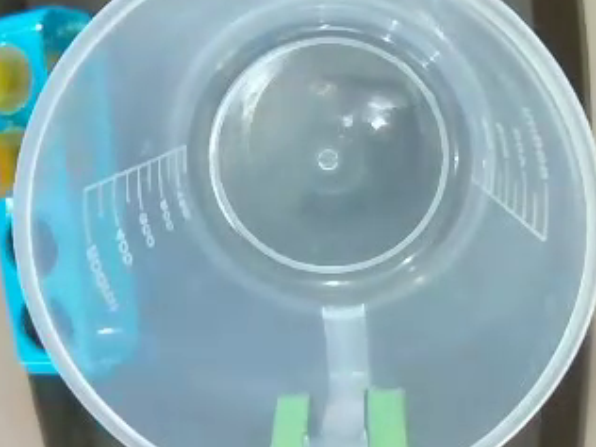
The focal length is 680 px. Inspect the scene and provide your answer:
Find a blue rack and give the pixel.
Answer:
(49, 223)

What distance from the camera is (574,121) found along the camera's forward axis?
0.326 ft

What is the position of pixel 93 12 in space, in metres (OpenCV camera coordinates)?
(-0.103, -0.108, 0.328)

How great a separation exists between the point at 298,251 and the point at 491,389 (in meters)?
0.092

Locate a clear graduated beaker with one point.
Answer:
(315, 178)

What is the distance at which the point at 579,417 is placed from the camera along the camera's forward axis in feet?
0.993

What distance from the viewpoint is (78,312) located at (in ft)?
0.385

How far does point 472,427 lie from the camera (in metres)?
0.117

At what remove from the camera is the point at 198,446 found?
0.118m

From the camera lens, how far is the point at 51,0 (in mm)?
330

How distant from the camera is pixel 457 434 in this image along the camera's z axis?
0.119 metres

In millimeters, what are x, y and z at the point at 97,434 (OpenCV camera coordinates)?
(-118, 124, 378)

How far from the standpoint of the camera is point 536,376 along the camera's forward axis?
0.110m
